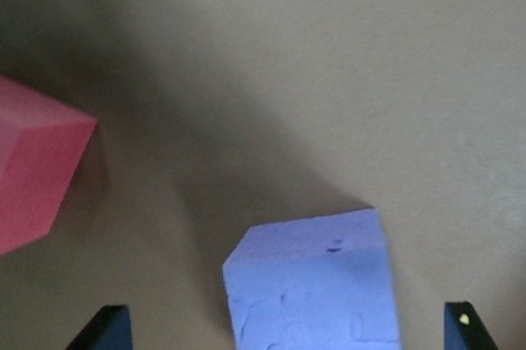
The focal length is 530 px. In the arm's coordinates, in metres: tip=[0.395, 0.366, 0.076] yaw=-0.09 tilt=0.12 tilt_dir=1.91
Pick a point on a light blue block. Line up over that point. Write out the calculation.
Light blue block: pixel (310, 288)
Where the gripper would land: (295, 290)
Offset right in the image ≈ 0.005 m
Offset up in the image ≈ 0.000 m
Image right, in the arm's axes = (cos(yaw), sin(yaw)) = (cos(-0.09), sin(-0.09)) = (0.996, -0.090)
Image up, in the arm's axes = (-sin(yaw), cos(yaw)) = (0.090, 0.996)
Move = offset right · image right + offset up · image up = 0.005 · (0.996, -0.090) + 0.000 · (0.090, 0.996) = (0.005, 0.000) m
Target = tip + move = (0.395, 0.366) + (0.005, 0.000) = (0.400, 0.366) m
Length of the move = √(0.005² + 0.000²) = 0.005 m
Lined up to begin with (within 0.02 m)? 0.005 < 0.02, so yes
